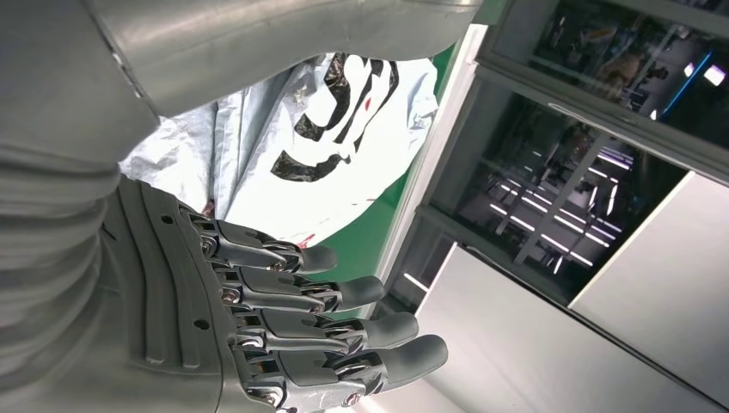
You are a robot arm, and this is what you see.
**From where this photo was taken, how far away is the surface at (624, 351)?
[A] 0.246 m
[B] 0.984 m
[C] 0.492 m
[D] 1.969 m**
D

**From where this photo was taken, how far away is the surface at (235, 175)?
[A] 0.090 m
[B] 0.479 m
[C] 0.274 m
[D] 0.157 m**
C

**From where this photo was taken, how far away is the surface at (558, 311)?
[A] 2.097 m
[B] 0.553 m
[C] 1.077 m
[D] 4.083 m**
A

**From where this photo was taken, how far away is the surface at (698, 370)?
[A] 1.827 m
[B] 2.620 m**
A

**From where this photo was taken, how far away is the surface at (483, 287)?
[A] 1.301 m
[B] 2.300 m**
B

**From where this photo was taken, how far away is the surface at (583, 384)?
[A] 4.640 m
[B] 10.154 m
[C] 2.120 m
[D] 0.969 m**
C

